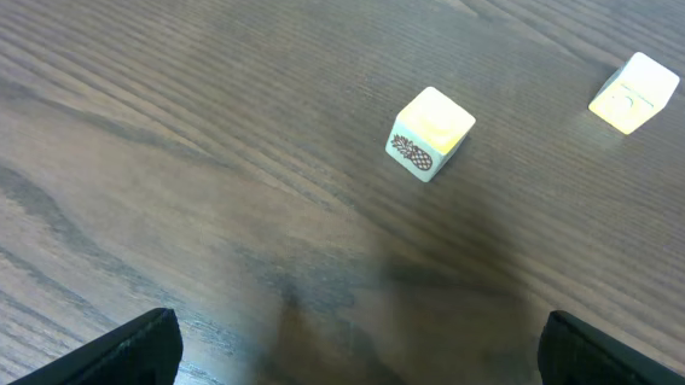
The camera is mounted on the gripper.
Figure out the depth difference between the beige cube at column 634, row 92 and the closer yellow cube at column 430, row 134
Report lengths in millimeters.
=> 33
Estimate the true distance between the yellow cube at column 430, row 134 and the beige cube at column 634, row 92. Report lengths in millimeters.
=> 132
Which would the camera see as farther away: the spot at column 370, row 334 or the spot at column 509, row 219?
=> spot at column 509, row 219
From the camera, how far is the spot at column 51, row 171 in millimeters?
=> 187
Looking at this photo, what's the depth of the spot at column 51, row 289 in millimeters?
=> 165
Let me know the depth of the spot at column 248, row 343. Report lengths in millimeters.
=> 163
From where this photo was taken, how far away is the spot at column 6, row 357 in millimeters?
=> 154
